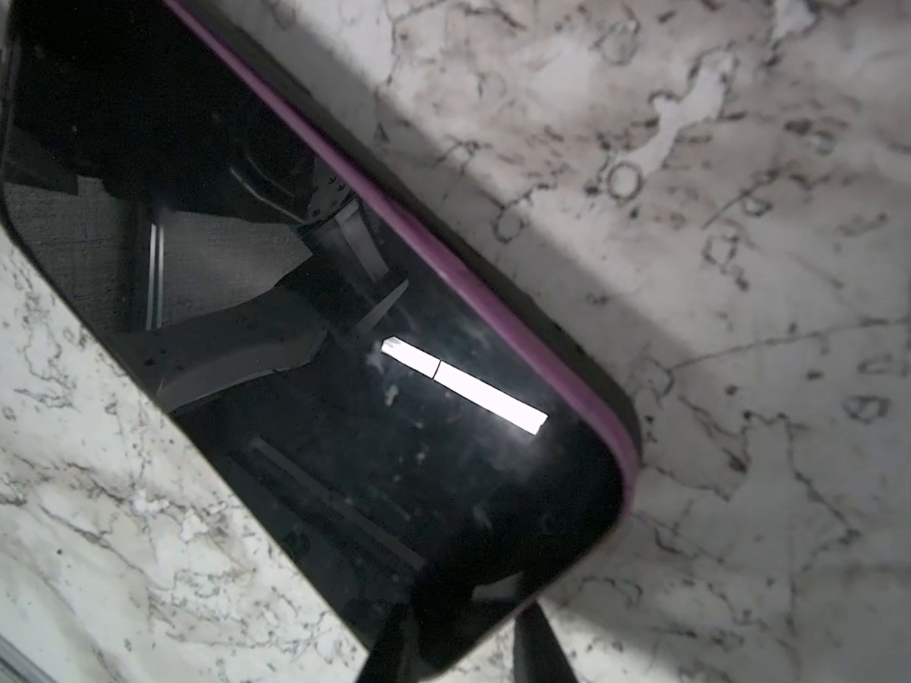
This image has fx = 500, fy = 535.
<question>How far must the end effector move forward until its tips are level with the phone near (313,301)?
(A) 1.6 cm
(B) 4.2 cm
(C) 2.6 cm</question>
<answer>C</answer>
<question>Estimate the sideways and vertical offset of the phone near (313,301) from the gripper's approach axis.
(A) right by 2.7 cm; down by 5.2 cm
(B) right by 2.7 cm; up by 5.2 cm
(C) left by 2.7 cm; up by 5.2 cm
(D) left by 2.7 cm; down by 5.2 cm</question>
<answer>C</answer>
